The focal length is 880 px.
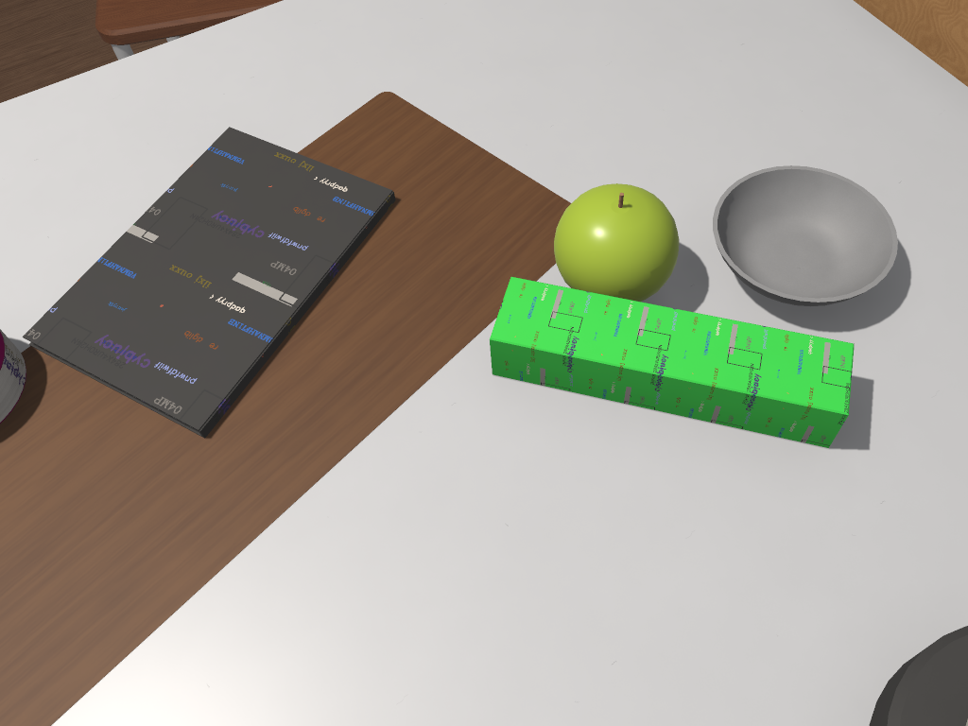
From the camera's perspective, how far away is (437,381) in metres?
0.53

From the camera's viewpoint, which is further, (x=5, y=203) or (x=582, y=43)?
(x=582, y=43)

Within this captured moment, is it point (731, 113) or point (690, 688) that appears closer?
point (690, 688)

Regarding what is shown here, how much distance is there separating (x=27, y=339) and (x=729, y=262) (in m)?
0.44

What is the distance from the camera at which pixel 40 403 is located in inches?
21.14

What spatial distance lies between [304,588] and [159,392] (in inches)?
6.08

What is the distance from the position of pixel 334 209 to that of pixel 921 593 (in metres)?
0.42

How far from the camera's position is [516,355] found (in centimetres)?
50.5

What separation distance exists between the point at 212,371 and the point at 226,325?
3.4cm

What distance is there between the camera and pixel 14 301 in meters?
0.58

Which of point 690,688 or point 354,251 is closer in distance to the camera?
point 690,688

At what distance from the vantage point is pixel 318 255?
57.7 centimetres

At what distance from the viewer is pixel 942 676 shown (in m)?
0.39

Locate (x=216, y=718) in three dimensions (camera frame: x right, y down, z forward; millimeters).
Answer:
(-132, 175, 432)

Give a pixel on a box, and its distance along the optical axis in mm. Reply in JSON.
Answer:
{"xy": [674, 361], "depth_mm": 483}

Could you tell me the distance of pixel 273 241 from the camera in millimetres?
585

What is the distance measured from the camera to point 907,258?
1.846ft

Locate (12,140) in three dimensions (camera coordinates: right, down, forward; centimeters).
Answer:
(-35.9, -17.0, 66.7)

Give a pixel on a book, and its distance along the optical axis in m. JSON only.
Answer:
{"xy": [212, 278], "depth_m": 0.571}
